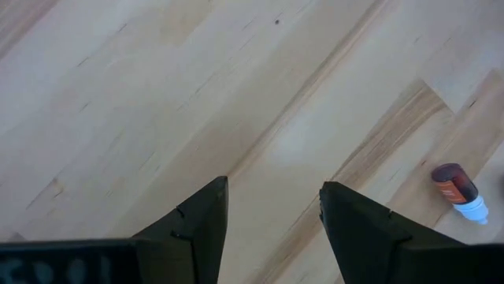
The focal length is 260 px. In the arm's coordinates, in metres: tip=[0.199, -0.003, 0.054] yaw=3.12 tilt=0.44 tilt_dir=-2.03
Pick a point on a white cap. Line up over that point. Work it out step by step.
White cap: pixel (474, 210)
Where the gripper would land: (252, 177)
Gap right in the picture ≈ 0.151 m
Gap up in the picture ≈ -0.024 m
Picture right, in the arm's axes = (cos(yaw), sin(yaw)) = (cos(3.12), sin(3.12)) = (-1.000, 0.022)
Picture up, in the arm's axes = (-sin(yaw), cos(yaw)) = (-0.022, -1.000)
Move = gap right · picture right + gap up · picture up = 0.151 · (-1.000, 0.022) + (-0.024) · (-0.022, -1.000) = (-0.150, 0.027) m
Target = tip + move = (0.199, -0.003) + (-0.150, 0.027) = (0.049, 0.024) m
Length of the move = √((-0.150)² + 0.027²) = 0.152 m
Lined up already (within 0.02 m)? 0.152 ≥ 0.02, so no
